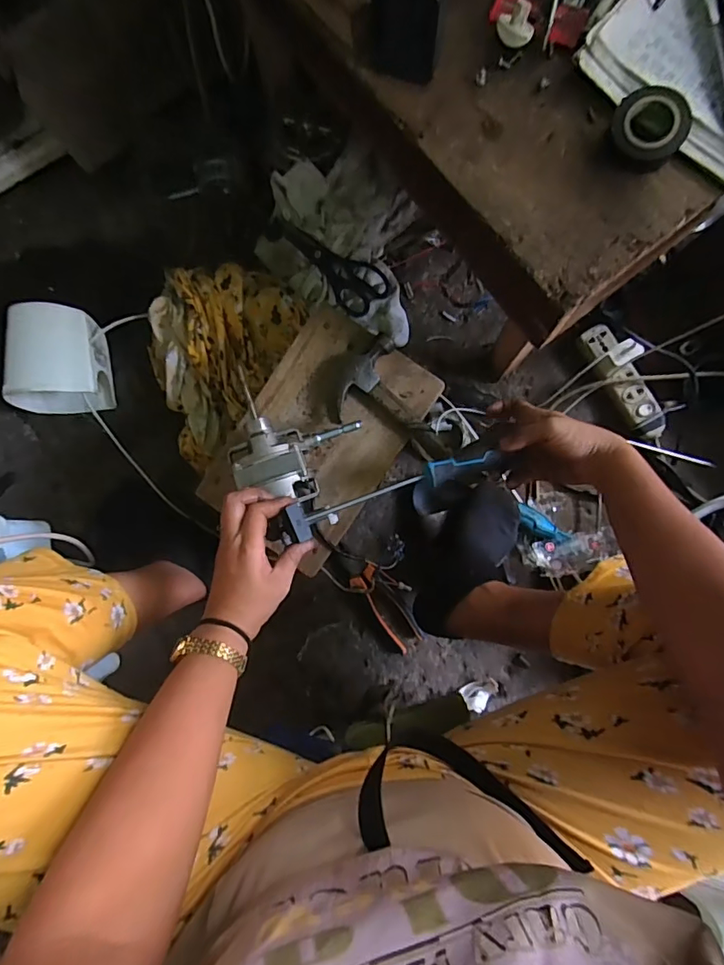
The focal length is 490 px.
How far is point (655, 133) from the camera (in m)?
0.39
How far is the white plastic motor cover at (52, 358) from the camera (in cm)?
71.4
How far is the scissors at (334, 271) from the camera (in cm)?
72.7
